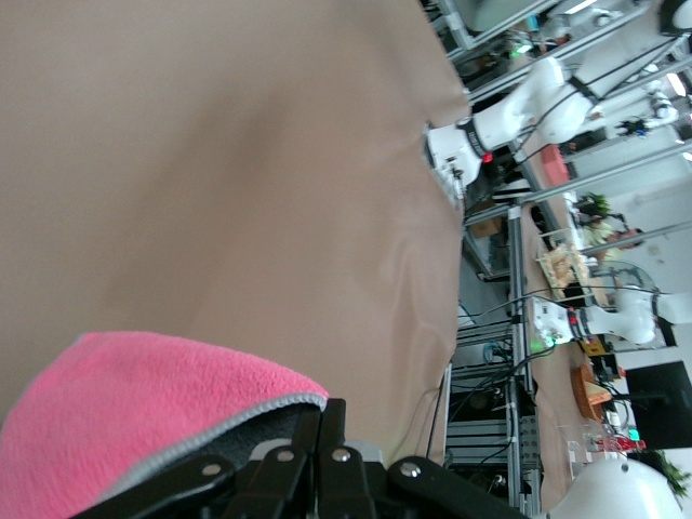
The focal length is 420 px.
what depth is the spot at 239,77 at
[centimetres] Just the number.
65.8
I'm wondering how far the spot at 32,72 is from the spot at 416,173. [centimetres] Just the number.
87.6
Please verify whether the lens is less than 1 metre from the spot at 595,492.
yep
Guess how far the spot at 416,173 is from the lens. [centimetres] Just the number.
113.3
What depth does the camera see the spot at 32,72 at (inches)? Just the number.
16.3
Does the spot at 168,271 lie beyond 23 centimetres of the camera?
yep
